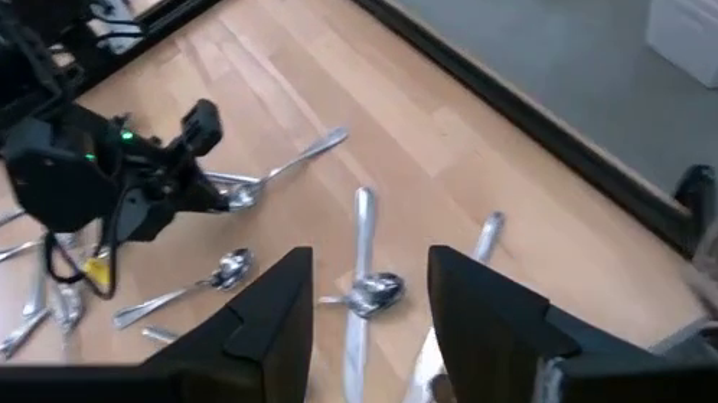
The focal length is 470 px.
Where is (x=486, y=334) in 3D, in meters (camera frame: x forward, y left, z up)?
(0.079, -0.021, -0.022)

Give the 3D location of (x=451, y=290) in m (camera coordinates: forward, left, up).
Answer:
(0.092, -0.018, -0.017)

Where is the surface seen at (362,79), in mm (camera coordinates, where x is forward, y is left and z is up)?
(583, -3, 152)

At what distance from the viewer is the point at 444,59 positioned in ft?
1.81

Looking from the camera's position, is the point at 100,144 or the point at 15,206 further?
the point at 15,206

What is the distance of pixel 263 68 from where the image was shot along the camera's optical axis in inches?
25.38

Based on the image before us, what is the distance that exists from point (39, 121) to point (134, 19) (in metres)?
0.52

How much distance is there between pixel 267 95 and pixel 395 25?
189 millimetres

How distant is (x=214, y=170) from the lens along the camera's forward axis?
0.57 meters

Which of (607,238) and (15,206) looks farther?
(15,206)

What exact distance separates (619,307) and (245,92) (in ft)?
1.61

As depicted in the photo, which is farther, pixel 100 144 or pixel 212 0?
pixel 212 0

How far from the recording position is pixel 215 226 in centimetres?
52.7

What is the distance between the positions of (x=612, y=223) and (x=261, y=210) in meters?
0.34

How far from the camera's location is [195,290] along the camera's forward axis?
1.614 ft

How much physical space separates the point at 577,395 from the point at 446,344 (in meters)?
0.04

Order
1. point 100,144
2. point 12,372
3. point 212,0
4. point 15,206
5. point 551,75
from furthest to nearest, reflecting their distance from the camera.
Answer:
point 551,75
point 212,0
point 15,206
point 100,144
point 12,372

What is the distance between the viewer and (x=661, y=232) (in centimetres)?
40.0

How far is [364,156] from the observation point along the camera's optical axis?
1.720 feet

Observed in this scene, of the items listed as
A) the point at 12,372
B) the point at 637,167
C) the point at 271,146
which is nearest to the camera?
the point at 12,372

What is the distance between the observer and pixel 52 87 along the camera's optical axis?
1.097 feet

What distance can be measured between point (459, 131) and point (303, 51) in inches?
10.26

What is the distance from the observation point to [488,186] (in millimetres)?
469
